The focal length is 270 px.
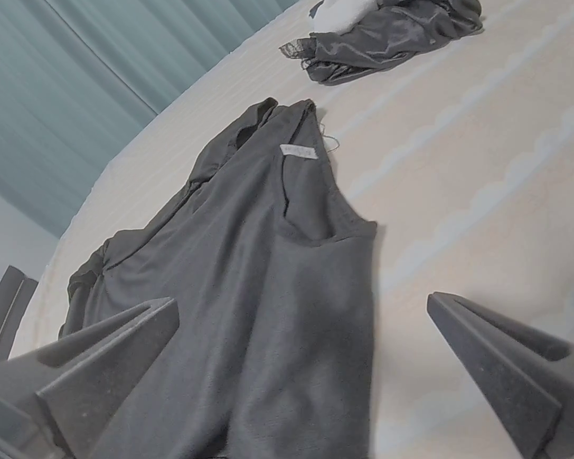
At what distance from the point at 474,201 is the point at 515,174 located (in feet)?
0.10

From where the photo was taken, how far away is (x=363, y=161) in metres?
0.21

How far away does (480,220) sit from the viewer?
0.443 feet

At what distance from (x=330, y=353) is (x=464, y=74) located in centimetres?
24.3

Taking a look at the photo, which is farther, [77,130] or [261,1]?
[77,130]

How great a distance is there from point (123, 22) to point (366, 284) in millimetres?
1744

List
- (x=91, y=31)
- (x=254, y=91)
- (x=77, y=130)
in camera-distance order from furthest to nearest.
(x=77, y=130)
(x=91, y=31)
(x=254, y=91)

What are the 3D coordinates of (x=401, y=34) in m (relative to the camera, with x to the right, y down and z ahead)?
(0.125, -0.203, 0.229)

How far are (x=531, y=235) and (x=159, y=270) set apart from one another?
34.6 cm

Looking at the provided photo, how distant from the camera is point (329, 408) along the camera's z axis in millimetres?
132

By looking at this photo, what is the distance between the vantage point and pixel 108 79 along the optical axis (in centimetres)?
129.3

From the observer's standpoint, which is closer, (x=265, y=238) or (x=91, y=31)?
(x=265, y=238)

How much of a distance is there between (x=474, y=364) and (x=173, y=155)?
613 mm

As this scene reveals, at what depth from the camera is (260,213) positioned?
0.26 meters

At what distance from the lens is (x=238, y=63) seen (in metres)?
0.77

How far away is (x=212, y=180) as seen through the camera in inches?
12.47

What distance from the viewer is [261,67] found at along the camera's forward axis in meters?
0.57

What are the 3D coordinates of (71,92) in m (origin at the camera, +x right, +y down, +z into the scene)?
(-1.372, -0.777, 1.291)

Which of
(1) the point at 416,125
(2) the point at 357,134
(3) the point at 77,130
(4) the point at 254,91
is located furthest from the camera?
(3) the point at 77,130

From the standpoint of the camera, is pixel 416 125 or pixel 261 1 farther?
pixel 261 1

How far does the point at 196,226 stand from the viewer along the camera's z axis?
0.31 metres

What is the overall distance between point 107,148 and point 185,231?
178.9 centimetres

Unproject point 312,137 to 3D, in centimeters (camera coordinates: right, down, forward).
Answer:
(2.6, -9.1, 26.3)
